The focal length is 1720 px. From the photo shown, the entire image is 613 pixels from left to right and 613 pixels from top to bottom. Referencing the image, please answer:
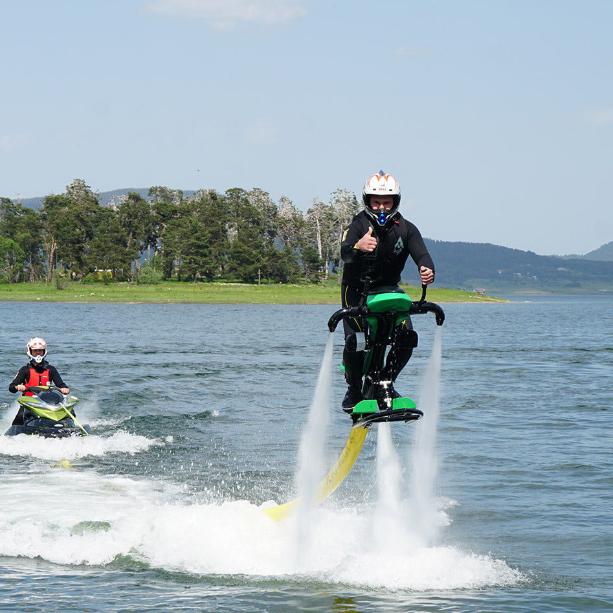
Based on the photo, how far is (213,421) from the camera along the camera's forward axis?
49184 mm

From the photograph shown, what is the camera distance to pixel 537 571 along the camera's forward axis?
23171mm

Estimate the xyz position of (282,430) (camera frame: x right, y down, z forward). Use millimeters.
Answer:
(-646, 3333, 46284)

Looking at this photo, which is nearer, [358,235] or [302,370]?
[358,235]

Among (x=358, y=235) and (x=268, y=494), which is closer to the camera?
(x=358, y=235)

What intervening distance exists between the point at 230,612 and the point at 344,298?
3.82 meters

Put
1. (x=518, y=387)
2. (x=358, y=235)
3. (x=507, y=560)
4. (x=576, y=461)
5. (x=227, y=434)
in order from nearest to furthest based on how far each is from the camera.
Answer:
(x=358, y=235)
(x=507, y=560)
(x=576, y=461)
(x=227, y=434)
(x=518, y=387)

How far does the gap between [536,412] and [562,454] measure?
14.7 m

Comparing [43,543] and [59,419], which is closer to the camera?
[43,543]

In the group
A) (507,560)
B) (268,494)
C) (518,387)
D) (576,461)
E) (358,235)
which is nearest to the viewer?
(358,235)

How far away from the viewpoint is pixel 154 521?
25888 millimetres

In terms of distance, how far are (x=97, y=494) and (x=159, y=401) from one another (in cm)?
2671

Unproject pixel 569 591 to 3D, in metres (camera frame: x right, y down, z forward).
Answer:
(3.32, 3.59, 21.66)

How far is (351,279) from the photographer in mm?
19033

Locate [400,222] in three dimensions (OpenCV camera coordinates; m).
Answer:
(1.03, -0.93, 18.88)

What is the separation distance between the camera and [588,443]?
42371 mm

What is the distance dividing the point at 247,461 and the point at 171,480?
4.08 meters

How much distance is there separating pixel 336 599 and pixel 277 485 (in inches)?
482

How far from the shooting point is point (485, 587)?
21684mm

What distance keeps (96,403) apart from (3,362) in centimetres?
2430

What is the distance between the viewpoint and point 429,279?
18254mm

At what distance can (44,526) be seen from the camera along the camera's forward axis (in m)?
25.8

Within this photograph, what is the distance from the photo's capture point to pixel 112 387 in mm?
63325
